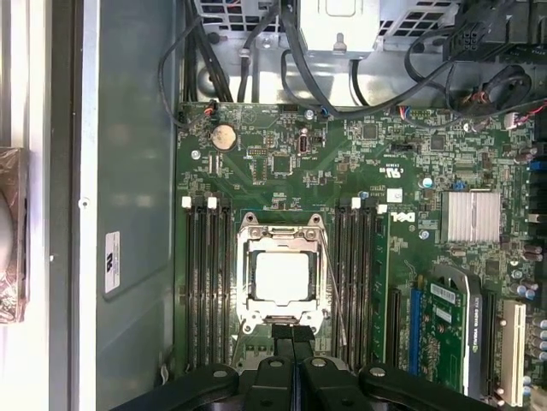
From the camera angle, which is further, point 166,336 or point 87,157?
point 166,336

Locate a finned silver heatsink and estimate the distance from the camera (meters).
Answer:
[470,215], 0.282 meters

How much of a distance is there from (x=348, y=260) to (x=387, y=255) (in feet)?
0.127

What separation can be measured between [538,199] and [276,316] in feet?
0.819

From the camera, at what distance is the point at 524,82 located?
279 mm

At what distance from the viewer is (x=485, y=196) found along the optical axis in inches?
11.06

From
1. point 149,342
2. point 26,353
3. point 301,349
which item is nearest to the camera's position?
point 301,349

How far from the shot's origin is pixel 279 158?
288mm

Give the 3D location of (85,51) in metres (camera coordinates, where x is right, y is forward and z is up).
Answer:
(-0.077, 0.137, 0.064)

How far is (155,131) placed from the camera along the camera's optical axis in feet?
0.772

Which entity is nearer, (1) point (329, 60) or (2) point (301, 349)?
(2) point (301, 349)

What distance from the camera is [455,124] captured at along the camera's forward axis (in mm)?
290

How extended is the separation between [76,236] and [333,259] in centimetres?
20.4

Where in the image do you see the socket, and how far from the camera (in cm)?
[245, 258], 28.8 cm

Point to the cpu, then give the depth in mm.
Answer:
[281, 277], 283 mm

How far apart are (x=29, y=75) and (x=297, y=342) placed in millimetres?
337

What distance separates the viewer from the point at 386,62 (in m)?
0.301

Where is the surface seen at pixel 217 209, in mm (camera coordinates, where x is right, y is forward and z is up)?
(-46, 280, 0)

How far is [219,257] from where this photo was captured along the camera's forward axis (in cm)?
28.8

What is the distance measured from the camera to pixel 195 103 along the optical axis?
0.286 meters

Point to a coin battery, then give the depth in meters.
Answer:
(223, 136), 0.281 meters
